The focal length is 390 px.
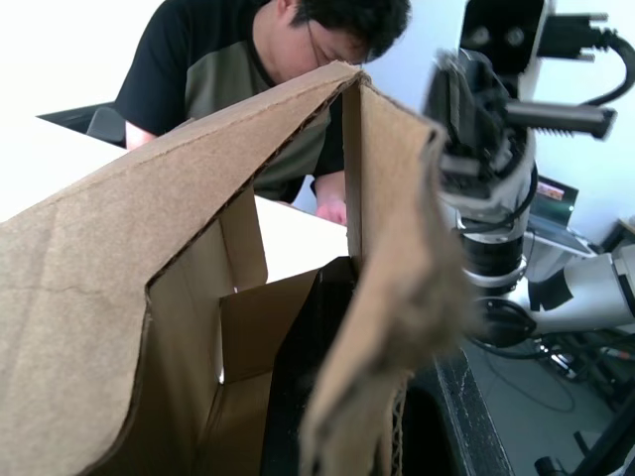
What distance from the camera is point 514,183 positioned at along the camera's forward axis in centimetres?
23.8

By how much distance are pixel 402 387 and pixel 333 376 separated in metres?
0.014

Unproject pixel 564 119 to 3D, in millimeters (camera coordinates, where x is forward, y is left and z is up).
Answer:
(186, -119, 56)

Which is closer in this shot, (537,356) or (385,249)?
(385,249)

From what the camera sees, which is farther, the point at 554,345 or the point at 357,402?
the point at 554,345

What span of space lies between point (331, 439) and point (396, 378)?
0.054 feet

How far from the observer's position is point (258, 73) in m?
0.823

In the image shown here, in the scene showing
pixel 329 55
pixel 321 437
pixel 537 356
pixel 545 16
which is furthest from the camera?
pixel 329 55

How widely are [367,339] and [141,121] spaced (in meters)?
0.870

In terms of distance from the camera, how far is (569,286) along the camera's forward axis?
1.209 feet

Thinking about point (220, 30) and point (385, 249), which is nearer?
point (385, 249)

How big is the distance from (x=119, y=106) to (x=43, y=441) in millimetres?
911

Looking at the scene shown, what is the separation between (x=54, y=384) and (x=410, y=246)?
0.073 m

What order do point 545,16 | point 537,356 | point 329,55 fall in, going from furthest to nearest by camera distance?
point 329,55, point 537,356, point 545,16

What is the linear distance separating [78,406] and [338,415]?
0.157ft

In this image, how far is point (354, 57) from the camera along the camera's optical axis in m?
0.732

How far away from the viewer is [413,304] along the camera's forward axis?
0.071m

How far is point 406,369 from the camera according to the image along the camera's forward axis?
2.91 inches

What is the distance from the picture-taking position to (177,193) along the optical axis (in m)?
0.058

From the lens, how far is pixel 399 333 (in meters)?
0.071

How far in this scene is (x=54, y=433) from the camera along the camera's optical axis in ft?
0.228

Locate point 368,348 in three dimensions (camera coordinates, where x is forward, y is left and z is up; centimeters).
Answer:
(7.3, -1.0, -2.1)

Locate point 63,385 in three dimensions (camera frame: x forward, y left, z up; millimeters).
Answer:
(74, 48, -28)
